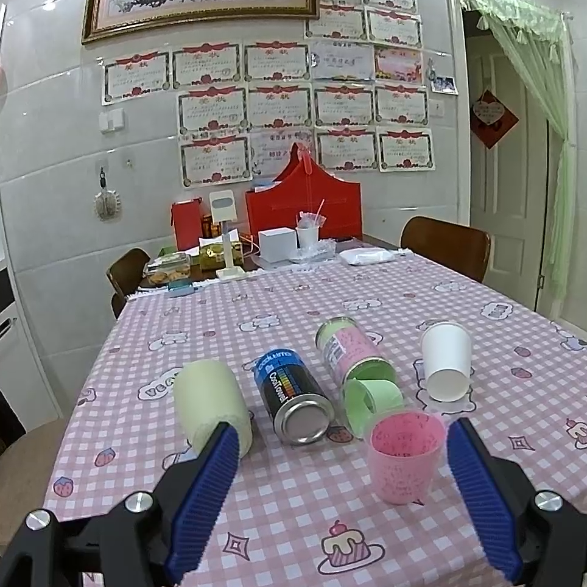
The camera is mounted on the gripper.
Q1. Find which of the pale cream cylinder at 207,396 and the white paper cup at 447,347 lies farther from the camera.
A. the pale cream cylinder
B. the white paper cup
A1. B

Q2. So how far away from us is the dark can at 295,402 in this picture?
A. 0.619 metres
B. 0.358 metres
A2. B

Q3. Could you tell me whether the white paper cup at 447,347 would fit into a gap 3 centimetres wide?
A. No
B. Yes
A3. A

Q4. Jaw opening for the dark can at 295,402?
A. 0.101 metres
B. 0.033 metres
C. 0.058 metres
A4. C

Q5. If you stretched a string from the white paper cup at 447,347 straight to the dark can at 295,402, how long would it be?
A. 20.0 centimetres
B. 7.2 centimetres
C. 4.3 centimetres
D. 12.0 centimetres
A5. A

